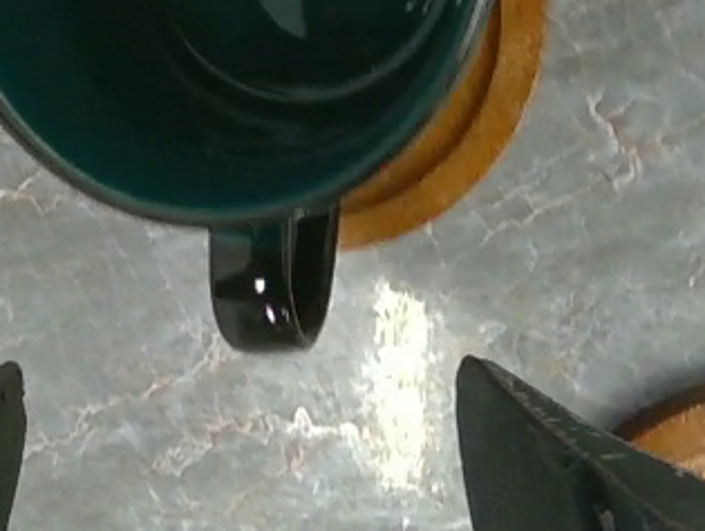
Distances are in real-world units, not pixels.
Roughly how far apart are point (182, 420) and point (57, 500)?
5.4 cm

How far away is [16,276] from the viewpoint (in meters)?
0.250

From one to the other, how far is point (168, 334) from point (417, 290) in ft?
0.236

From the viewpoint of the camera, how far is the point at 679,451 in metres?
0.221

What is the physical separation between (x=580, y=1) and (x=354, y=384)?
11.2 cm

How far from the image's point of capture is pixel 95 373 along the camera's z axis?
0.834 ft

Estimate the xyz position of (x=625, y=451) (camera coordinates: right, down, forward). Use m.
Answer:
(0.032, 0.022, 0.108)

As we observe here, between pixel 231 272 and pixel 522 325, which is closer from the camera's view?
pixel 231 272

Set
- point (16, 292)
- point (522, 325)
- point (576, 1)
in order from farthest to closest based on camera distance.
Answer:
1. point (16, 292)
2. point (522, 325)
3. point (576, 1)

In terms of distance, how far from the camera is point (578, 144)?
0.218 metres

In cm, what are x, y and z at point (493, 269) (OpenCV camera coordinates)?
(3.5, 0.1, 22.8)

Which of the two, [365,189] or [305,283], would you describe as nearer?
[305,283]

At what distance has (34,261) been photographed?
248 mm

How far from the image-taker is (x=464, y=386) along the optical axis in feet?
0.481

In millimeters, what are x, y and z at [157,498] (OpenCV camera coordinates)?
(-59, 71, 262)

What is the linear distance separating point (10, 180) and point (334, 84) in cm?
10.5

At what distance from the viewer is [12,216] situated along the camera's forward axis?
0.246m

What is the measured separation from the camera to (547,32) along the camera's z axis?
0.696 feet

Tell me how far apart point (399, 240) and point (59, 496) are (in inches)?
5.35

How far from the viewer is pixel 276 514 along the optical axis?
0.256 meters

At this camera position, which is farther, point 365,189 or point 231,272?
point 365,189

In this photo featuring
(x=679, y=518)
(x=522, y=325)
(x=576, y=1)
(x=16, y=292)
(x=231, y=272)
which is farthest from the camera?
(x=16, y=292)
